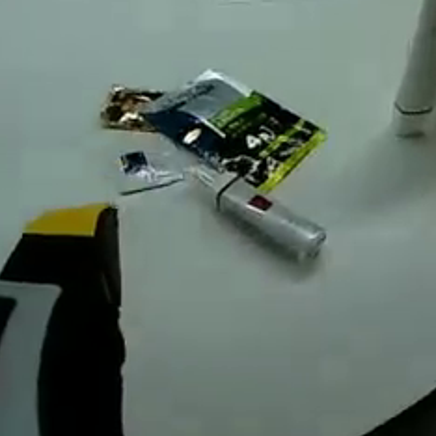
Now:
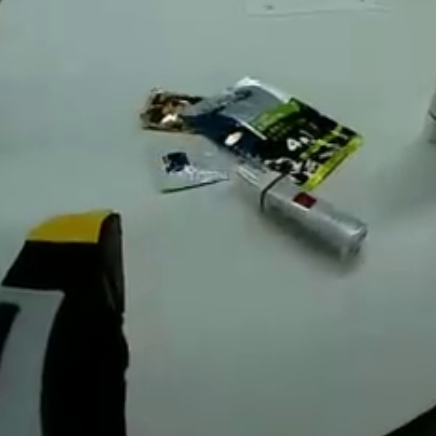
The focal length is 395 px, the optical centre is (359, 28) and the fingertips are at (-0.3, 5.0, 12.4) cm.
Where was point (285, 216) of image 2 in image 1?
[241, 219]
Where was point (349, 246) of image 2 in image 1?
[307, 251]
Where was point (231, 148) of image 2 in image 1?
[190, 146]
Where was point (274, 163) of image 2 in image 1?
[233, 161]
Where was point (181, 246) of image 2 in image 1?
[140, 250]
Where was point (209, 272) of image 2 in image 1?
[167, 277]
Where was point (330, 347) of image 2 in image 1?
[290, 353]
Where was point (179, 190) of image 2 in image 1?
[137, 192]
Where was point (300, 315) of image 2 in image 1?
[259, 321]
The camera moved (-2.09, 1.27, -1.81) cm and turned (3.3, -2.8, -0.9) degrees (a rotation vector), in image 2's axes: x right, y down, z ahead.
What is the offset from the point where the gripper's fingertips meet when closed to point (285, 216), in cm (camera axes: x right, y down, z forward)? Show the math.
Match in image 1: (241, 219)
Lens distortion: too large to triangulate
Depth by eye ≈ 27.9 cm
Right of the camera ≈ -5.7 cm
Down from the camera ≈ 14.6 cm
Offset = (right, down, depth) - fingertips = (-5.7, 14.6, 27.9) - (-0.3, 5.0, 12.4) = (-5.4, 9.6, 15.5) cm
Would the fingertips close on that exact spot? no
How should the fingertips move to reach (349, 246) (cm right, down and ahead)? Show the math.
Match in image 1: (307, 251)
Lens distortion: too large to triangulate
Depth by eye ≈ 26.0 cm
Right of the camera ≈ -0.7 cm
Down from the camera ≈ 16.1 cm
Offset = (right, down, depth) - fingertips = (-0.7, 16.1, 26.0) - (-0.3, 5.0, 12.4) = (-0.4, 11.1, 13.6) cm
Would the fingertips close on that exact spot? no
